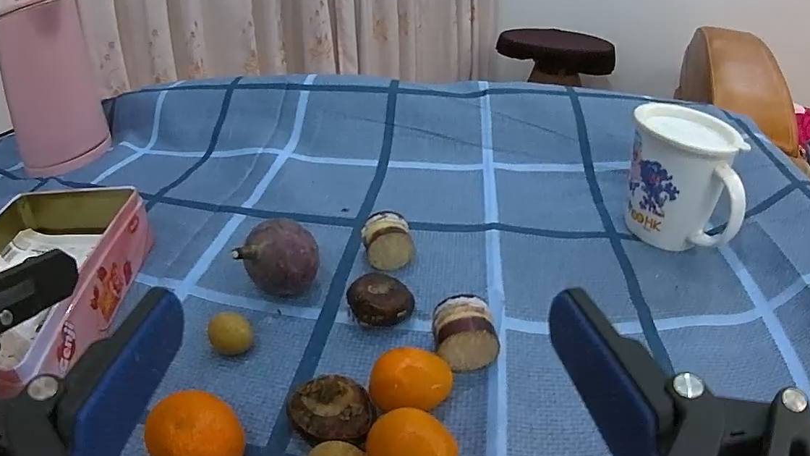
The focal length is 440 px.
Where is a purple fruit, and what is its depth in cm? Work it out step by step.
Location: (278, 254)
Endpoints: (253, 229), (309, 285)
Apparent size = √((309 - 253)² + (285 - 229)²) = 79 px
Actual size ≈ 5.0 cm
Distance from the camera = focal length × actual size / apparent size = 440 × 5.0 / 79 = 27.8 cm
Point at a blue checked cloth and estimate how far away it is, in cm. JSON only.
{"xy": [507, 179], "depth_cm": 39.9}
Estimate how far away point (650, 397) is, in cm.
6.1
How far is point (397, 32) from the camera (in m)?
1.90
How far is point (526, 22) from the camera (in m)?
2.43
